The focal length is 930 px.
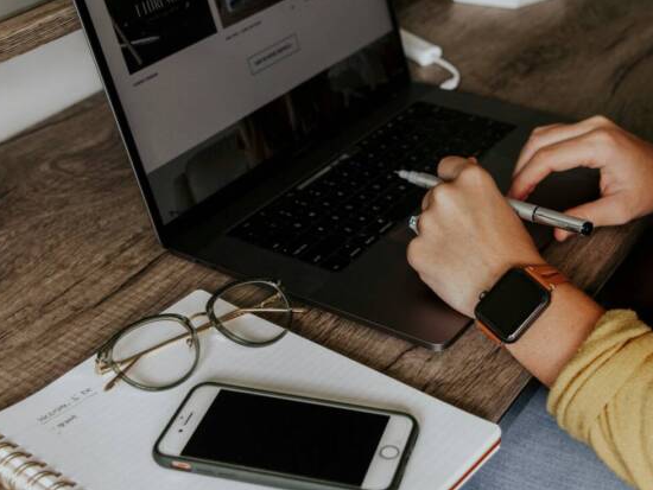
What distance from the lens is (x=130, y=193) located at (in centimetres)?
104

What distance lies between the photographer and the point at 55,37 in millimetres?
858

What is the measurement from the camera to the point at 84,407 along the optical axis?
28.7 inches

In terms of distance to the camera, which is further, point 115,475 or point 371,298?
point 371,298

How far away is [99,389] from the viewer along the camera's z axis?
2.45ft

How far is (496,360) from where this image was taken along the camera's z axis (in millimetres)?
746

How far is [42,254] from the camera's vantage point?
3.13 ft

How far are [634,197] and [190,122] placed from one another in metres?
0.44

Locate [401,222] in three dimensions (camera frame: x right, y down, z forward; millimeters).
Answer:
(74, -22, 901)

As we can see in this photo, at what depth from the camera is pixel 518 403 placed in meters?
0.76

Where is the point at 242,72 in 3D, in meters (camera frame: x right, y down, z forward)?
(-0.09, -0.18, 0.98)

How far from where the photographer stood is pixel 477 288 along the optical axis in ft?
2.50

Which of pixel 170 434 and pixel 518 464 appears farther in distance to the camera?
pixel 518 464

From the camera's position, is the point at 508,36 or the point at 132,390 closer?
the point at 132,390

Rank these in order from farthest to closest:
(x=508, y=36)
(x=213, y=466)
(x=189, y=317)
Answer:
1. (x=508, y=36)
2. (x=189, y=317)
3. (x=213, y=466)

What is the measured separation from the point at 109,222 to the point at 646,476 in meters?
0.60

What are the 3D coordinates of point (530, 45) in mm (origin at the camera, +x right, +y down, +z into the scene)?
(279, -274, 1250)

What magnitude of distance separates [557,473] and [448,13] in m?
0.77

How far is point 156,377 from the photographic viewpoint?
75 centimetres

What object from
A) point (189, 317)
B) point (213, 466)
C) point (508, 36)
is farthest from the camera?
point (508, 36)

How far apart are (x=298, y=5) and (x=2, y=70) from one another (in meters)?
0.39

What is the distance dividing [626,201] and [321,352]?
13.5 inches

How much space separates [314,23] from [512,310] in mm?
473
